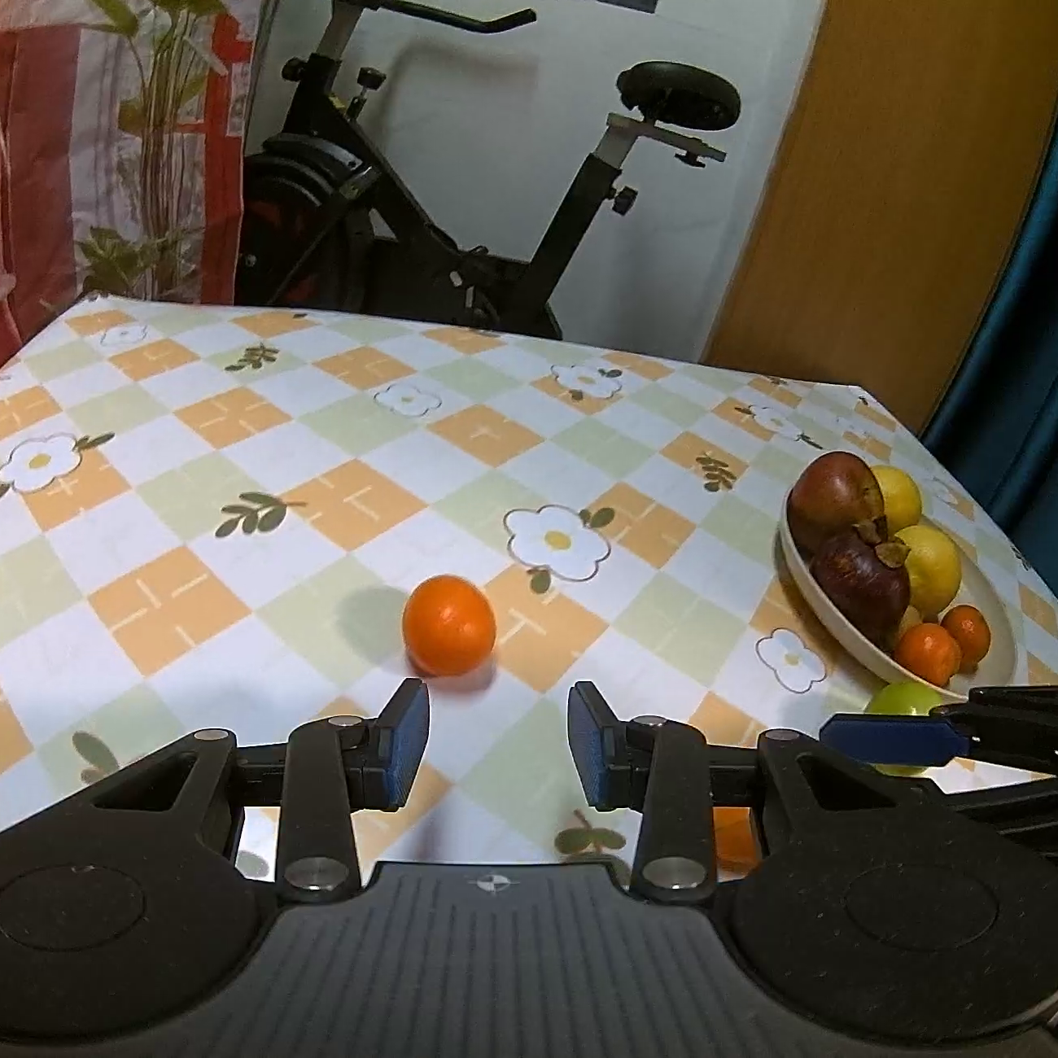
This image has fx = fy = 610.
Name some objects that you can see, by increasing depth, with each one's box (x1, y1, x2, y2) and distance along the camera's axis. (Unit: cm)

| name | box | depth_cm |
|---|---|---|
| orange fruit | [402, 575, 496, 676] | 22.0 |
| green apple | [865, 680, 944, 776] | 22.3 |
| orange fruit | [893, 623, 962, 687] | 25.3 |
| white fruit bowl | [778, 501, 1017, 702] | 28.2 |
| orange fruit | [942, 605, 991, 671] | 28.4 |
| yellow lemon | [897, 525, 961, 620] | 28.4 |
| yellow lemon | [871, 465, 923, 535] | 33.9 |
| black exercise bike | [236, 0, 741, 338] | 100.9 |

